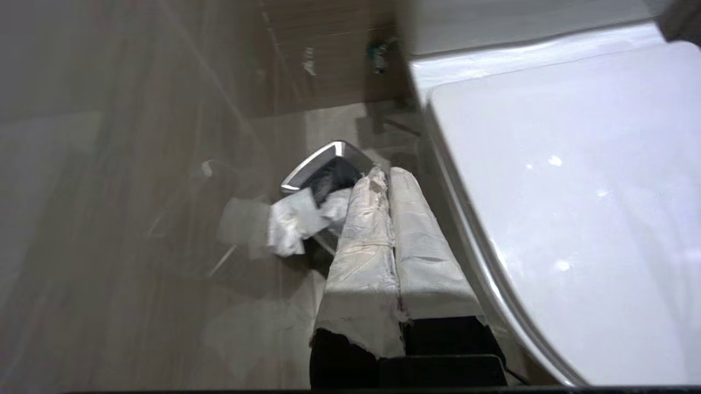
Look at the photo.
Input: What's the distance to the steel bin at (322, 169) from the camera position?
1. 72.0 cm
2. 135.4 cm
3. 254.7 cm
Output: 1
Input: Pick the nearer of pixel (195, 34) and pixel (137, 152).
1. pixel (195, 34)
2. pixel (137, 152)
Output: 2
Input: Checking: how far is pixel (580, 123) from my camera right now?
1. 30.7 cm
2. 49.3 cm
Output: 2
